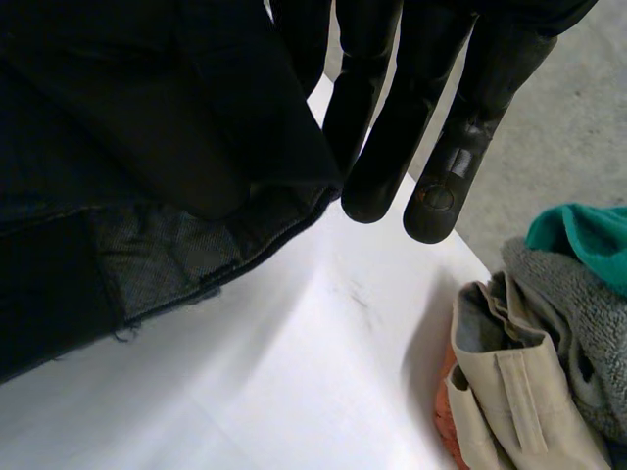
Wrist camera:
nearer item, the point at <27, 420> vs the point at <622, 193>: The point at <27, 420>
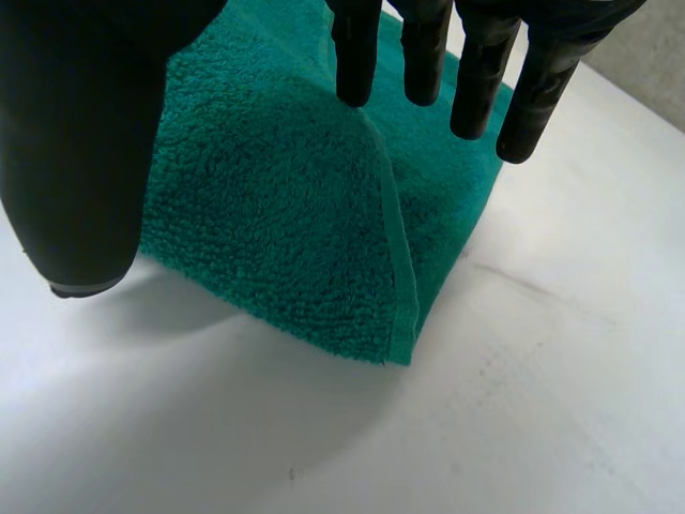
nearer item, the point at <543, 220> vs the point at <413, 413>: The point at <413, 413>
